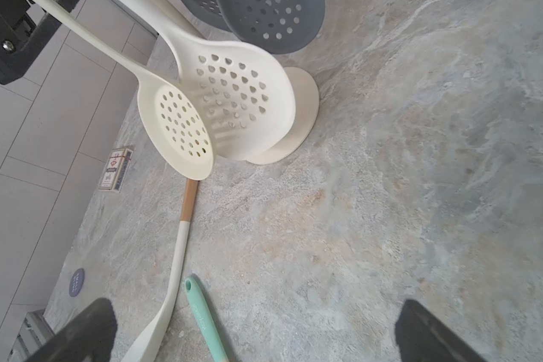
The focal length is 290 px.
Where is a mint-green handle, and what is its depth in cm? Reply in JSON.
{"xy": [199, 307], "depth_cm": 35.2}
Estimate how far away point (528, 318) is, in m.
0.194
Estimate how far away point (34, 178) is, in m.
0.665
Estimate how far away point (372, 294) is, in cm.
25.6
